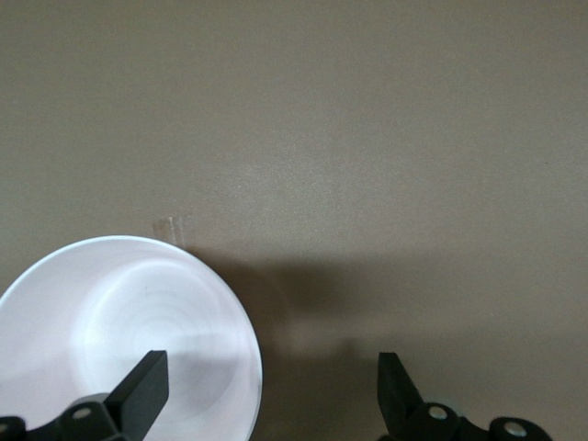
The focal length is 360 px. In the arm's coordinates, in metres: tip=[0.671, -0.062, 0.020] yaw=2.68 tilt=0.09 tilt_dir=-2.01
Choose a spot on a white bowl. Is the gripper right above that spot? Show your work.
White bowl: pixel (108, 299)
Going straight down, the gripper lands at: (277, 340)
Error right in the image: about -0.091 m
Error up in the image: about 0.024 m
Image right, in the arm's axes = (cos(yaw), sin(yaw)) = (cos(2.68), sin(2.68)) = (-0.895, 0.445)
Image up, in the arm's axes = (-sin(yaw), cos(yaw)) = (-0.445, -0.895)
Move = error right * image right + error up * image up = -0.091 * (-0.895, 0.445) + 0.024 * (-0.445, -0.895) = (0.071, -0.062) m
New position = tip + move = (0.671, -0.062) + (0.071, -0.062) = (0.742, -0.124) m
Distance to move = sqrt(0.071^2 + (-0.062)^2) = 0.094 m
Lined up (within 0.02 m)? 0.094 >= 0.02, so no
